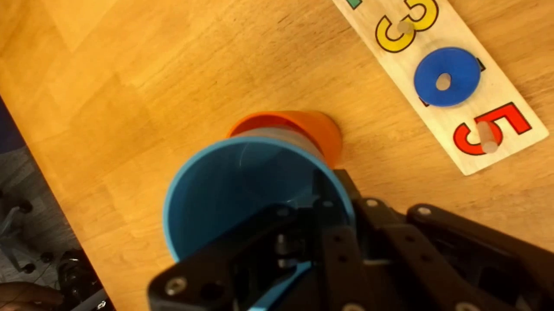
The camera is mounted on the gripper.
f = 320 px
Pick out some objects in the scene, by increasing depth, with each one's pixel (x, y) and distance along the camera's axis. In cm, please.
- blue ring: [464, 69]; 19.7 cm
- orange cup: [317, 127]; 21.3 cm
- wooden number board: [400, 33]; 21.6 cm

